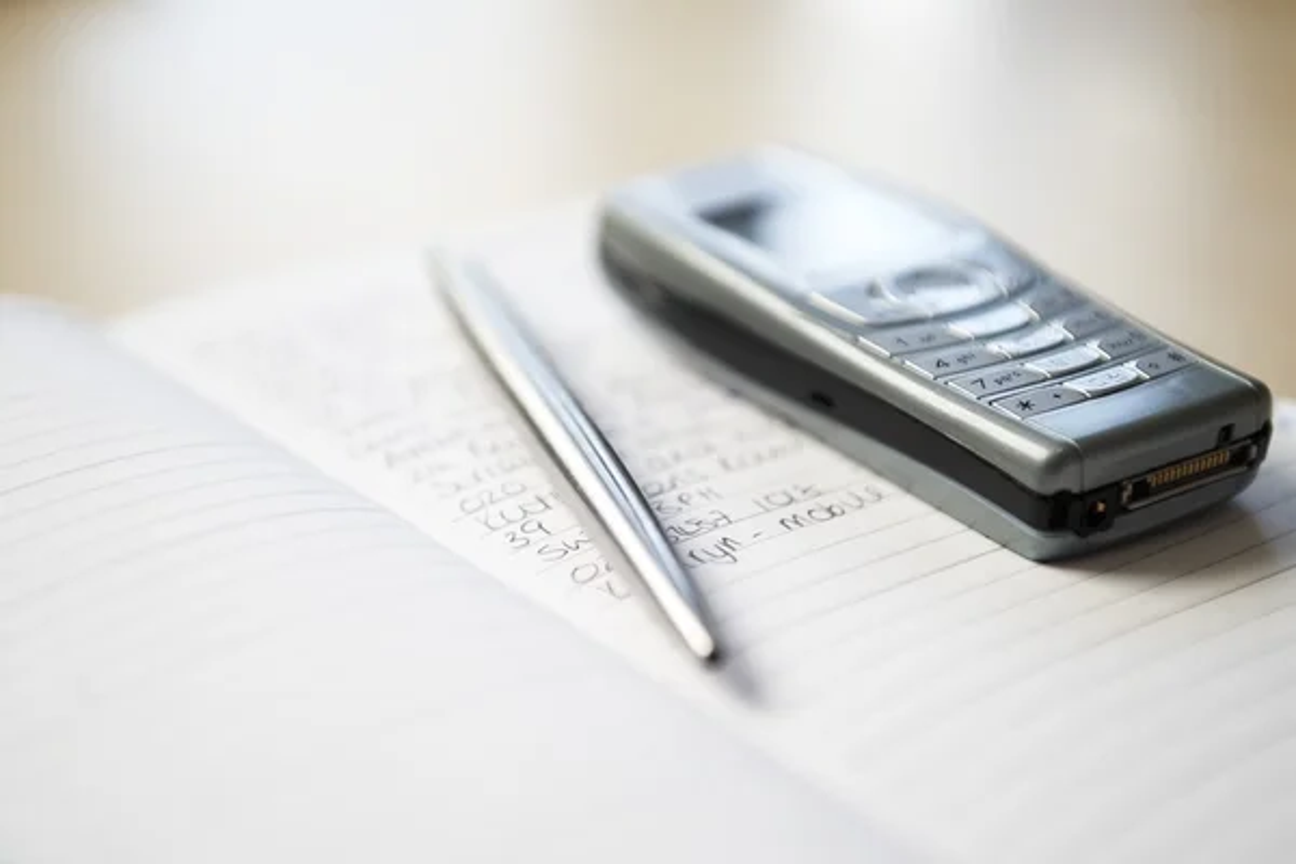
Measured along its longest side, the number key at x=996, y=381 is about 14 mm.
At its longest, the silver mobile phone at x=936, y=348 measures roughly 103 mm.
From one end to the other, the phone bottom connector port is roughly 20 mm.
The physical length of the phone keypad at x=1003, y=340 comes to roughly 57 mm.
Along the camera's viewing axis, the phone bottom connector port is 330 mm out.
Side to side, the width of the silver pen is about 9 mm.
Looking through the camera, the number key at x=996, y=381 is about 339 mm away.
